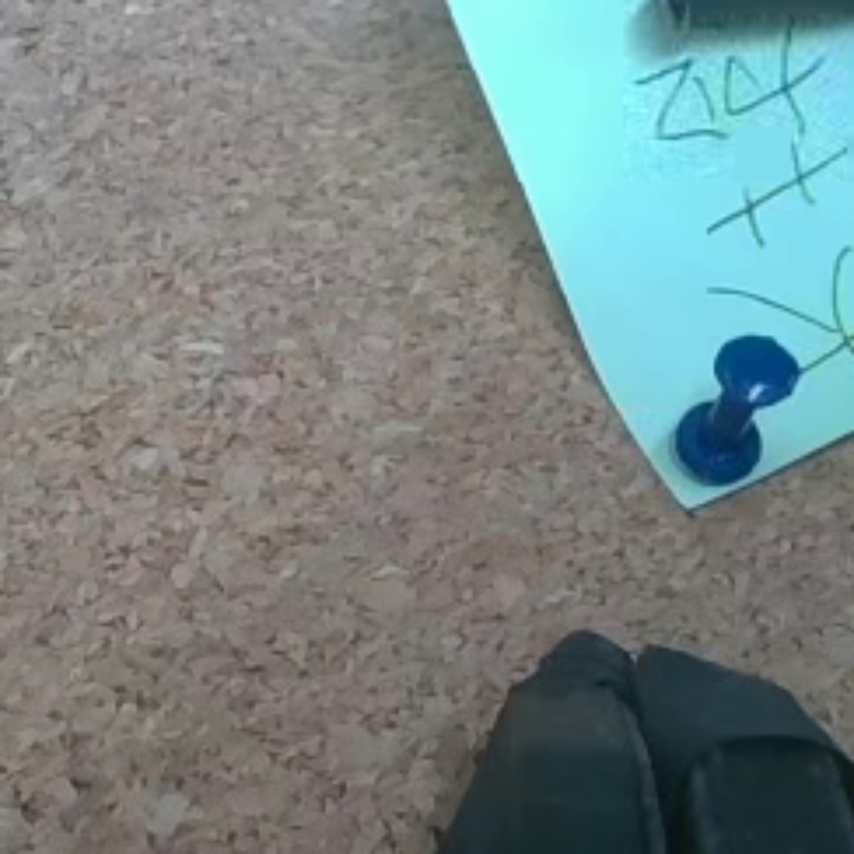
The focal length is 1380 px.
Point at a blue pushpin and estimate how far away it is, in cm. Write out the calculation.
Location: (715, 442)
Endpoints: (701, 479), (769, 341)
Span in pixels = √((769 − 701)² + (479 − 341)²) = 154 px
True span ≈ 1.4 cm
Distance = focal length × true span / span in pixels = 1380 × 1.4 / 154 = 12.5 cm
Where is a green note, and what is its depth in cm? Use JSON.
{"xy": [785, 187], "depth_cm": 13.8}
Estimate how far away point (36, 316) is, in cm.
12.4
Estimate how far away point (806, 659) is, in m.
0.111
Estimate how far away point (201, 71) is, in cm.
14.4
